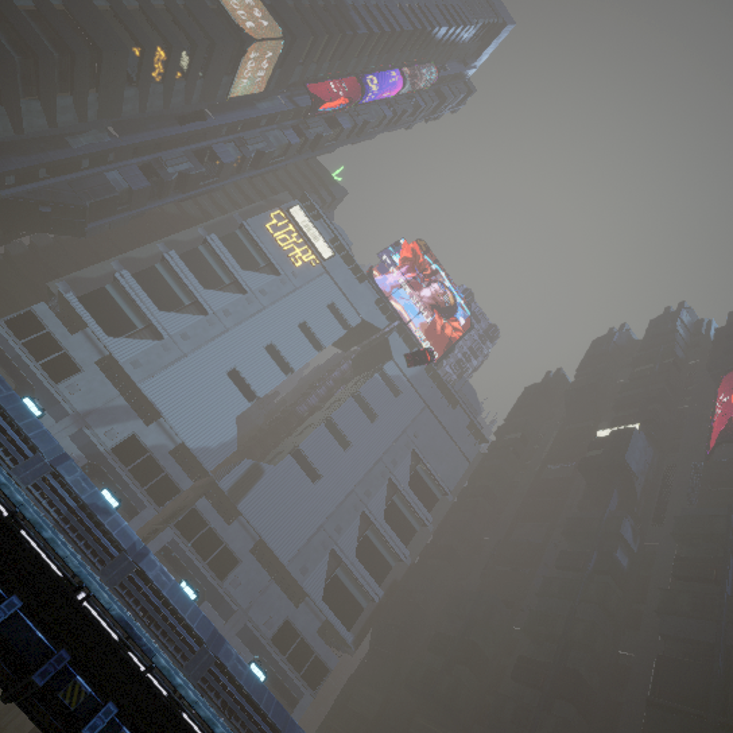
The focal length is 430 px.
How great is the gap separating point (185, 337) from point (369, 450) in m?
27.7

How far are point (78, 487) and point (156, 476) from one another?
87.4ft

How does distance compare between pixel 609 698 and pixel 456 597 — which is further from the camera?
pixel 456 597

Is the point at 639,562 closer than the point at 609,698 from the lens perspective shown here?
No

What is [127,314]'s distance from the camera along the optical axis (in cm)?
4954

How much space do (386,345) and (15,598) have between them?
6110 cm

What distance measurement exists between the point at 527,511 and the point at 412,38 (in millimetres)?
77974

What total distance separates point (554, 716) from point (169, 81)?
68604 mm

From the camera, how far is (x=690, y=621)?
33.3 metres

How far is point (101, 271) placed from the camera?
5165 centimetres

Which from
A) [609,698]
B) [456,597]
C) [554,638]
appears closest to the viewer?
[609,698]

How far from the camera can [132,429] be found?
152 ft

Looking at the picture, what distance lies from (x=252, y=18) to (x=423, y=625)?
76758mm

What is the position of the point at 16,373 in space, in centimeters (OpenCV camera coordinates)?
(-3282, 54, 4255)

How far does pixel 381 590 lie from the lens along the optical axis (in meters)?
55.5

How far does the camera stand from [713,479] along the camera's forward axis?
149 feet

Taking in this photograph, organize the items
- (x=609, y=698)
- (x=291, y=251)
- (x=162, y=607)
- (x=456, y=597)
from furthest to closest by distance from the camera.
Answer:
(x=291, y=251)
(x=456, y=597)
(x=609, y=698)
(x=162, y=607)

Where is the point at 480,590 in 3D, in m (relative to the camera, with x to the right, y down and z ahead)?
(13.27, 25.70, 50.74)

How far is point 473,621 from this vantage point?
159 feet

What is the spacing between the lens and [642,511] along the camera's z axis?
48.3 meters

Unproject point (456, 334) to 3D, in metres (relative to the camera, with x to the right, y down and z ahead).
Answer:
(16.14, -5.81, 75.92)

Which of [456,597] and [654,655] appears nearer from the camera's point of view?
[654,655]

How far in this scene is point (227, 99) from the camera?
5356 centimetres
